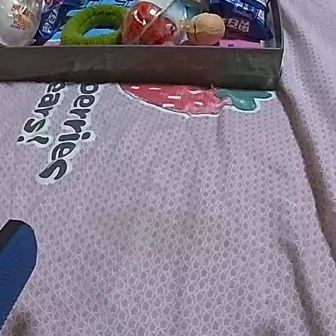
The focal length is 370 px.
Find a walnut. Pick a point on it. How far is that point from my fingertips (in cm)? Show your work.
Where the fingertips would meet: pixel (194, 217), depth ≈ 12.9 cm
Walnut: pixel (205, 28), depth ≈ 30.5 cm
Forward = object depth − fingertip depth = 30.5 − 12.9 = 17.6 cm
Right of the fingertips ≈ 1.1 cm
Down from the fingertips ≈ -11.0 cm
Straight-line distance = √(forward² + right² + down²) = √(17.6² + 1.1² + (-11.0)²) = 20.8 cm
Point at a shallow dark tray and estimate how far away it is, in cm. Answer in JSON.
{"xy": [117, 66], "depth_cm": 29.0}
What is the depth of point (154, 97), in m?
0.28
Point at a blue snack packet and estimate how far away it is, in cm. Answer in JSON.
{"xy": [240, 6], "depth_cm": 31.7}
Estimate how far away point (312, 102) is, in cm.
25.6
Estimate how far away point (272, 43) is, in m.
0.32
